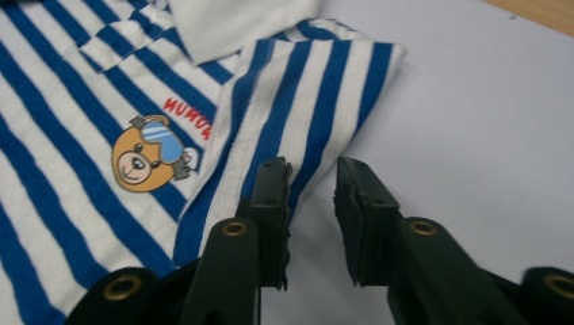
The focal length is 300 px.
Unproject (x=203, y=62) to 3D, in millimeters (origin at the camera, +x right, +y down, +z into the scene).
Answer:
(-44, -52, 155)

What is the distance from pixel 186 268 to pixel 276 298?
0.171 feet

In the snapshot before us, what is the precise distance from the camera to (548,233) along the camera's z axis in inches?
4.42

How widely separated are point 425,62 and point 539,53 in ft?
0.199

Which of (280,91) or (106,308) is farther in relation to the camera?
(280,91)

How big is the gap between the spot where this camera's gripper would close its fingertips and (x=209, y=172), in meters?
0.043

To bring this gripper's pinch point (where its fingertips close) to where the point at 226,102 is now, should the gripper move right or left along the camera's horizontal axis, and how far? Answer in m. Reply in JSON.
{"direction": "left", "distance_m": 0.036}

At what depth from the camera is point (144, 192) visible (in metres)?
0.123

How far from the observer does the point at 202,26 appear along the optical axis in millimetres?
150

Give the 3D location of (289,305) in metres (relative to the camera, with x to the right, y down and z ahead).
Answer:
(0.001, 0.051, 0.104)

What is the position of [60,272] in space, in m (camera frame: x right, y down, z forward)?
(-0.086, 0.042, 0.111)

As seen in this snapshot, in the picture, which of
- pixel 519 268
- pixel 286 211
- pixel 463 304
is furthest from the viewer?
pixel 519 268

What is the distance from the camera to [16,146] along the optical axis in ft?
0.442

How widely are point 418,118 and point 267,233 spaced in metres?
0.100

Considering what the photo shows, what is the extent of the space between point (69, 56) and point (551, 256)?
23.7 cm

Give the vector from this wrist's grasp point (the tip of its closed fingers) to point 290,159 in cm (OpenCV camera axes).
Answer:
(-0.7, -0.8, 0.6)

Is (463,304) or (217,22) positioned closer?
(463,304)

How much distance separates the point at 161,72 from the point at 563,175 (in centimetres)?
19.2

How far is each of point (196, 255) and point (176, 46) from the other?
0.114 meters

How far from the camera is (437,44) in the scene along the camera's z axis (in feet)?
0.514

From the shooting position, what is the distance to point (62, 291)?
0.353 ft

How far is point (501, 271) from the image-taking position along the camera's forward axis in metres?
0.107

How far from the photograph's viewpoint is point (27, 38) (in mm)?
165

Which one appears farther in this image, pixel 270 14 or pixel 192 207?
pixel 270 14

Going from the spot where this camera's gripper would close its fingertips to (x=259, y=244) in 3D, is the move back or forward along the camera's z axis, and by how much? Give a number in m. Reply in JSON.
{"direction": "back", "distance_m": 0.047}

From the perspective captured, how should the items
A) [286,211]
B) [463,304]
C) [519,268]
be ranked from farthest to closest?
[519,268] > [286,211] > [463,304]

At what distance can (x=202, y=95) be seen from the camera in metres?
0.145
